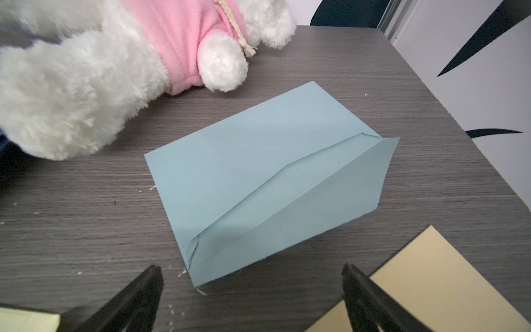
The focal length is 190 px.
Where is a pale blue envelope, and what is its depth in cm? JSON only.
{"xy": [244, 149], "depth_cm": 18.0}
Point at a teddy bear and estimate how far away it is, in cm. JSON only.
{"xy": [86, 86], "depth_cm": 12.0}
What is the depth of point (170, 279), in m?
0.085
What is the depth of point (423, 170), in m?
0.180
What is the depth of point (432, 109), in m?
0.237
